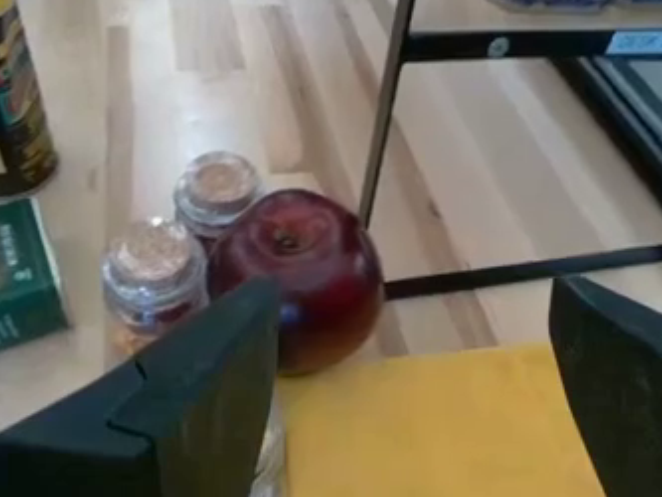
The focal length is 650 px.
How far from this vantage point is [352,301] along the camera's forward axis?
0.237m

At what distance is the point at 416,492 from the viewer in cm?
25.1

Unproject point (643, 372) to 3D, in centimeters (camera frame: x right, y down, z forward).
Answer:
(3.8, 1.5, 7.8)

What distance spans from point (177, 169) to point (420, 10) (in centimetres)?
18.9

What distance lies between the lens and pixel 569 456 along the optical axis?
264 millimetres

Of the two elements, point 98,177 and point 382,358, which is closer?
point 382,358

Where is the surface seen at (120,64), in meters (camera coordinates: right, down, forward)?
(-0.135, -0.118, 0.410)

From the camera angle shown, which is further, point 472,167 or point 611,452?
point 472,167

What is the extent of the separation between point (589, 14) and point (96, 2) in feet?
1.180

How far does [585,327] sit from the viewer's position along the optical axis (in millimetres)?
92

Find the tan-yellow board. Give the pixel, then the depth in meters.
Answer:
(458, 444), 0.264 meters

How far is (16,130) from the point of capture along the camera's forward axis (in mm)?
307

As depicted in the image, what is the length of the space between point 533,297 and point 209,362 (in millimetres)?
273

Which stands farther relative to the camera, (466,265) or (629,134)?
(629,134)

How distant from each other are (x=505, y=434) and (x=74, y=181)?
247mm

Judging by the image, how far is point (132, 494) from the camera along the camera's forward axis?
0.057 metres

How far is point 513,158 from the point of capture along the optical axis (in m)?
0.392

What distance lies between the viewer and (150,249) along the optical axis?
24.6cm
